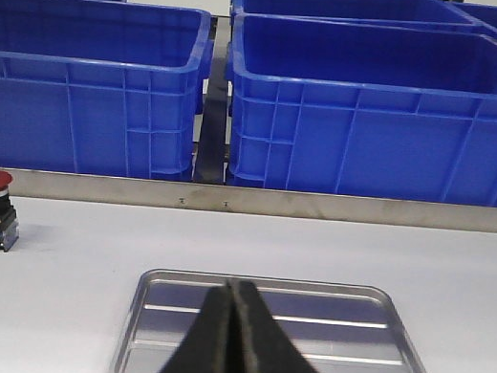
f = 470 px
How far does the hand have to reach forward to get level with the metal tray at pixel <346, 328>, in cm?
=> 24.7 cm.
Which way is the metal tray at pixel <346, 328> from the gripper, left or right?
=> Right.
